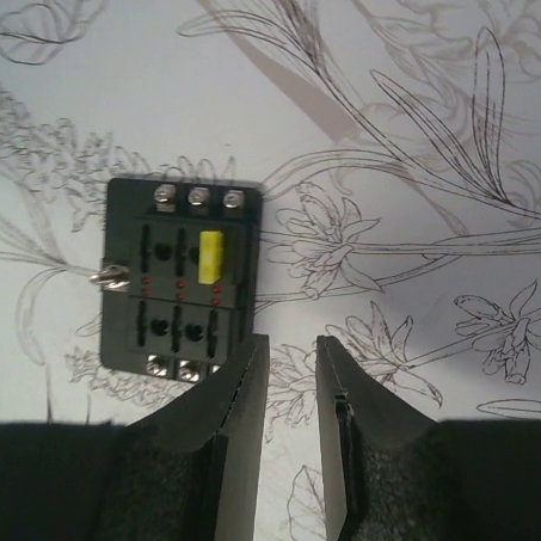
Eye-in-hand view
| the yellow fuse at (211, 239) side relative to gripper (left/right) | left |
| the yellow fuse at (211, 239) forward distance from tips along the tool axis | 4 cm |
